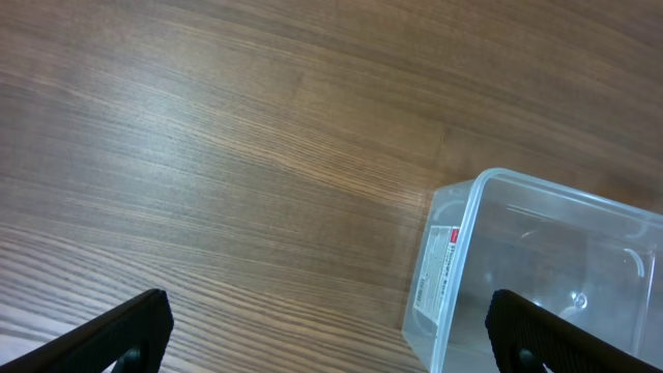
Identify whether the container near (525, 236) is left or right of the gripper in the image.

Right

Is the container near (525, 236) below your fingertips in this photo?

No

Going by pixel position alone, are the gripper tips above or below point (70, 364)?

Above

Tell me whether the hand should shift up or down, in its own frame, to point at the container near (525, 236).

Down

